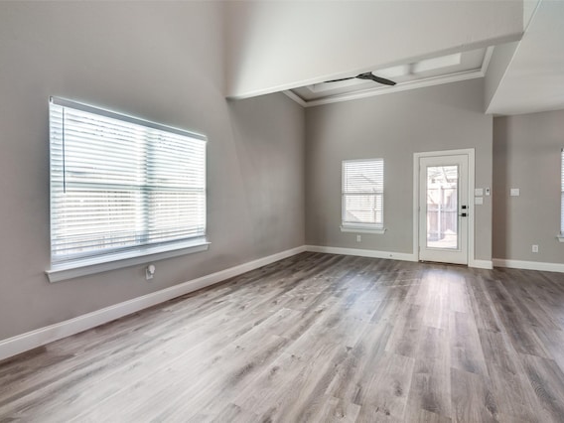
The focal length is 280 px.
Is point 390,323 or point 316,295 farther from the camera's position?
point 316,295

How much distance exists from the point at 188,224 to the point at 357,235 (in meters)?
3.73

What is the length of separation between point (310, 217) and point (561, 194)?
14.5 ft

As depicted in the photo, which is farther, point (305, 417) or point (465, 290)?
point (465, 290)

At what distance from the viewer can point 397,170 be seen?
564 centimetres

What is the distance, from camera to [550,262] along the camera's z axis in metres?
4.72

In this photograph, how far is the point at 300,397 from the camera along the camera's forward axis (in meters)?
1.73

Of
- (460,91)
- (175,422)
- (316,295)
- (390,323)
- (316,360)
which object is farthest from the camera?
(460,91)

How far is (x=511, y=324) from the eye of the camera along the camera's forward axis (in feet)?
9.03

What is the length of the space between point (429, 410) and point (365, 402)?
1.15 ft

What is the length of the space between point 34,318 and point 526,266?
22.2 ft

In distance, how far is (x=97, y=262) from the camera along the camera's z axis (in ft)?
8.90

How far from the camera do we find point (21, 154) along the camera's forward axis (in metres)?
2.25

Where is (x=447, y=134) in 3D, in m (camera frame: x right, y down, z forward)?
(3.04, -1.42, 5.20)

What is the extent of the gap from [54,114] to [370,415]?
3.26m

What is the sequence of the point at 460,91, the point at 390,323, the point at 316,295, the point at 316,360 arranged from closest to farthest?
the point at 316,360
the point at 390,323
the point at 316,295
the point at 460,91

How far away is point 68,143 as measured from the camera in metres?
2.52

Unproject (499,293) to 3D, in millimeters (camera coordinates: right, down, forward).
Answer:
(2827, 1062, 3662)

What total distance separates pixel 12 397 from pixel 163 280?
67.1 inches

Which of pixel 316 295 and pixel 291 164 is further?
pixel 291 164

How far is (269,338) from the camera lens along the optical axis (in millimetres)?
2500

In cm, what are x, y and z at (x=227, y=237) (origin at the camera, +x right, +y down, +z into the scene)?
(-84, 41, 439)

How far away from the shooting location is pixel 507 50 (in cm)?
317
